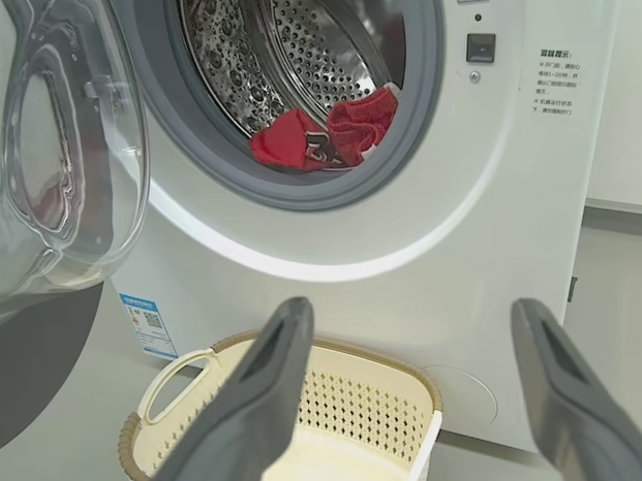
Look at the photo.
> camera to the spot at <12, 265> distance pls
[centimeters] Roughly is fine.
28 centimeters.
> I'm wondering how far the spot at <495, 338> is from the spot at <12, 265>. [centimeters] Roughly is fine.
38 centimeters.
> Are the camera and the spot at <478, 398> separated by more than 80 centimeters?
No.
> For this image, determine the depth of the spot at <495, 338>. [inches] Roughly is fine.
18 inches.
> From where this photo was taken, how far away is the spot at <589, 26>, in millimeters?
309 millimeters.
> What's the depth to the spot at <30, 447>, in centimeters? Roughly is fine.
65 centimeters.
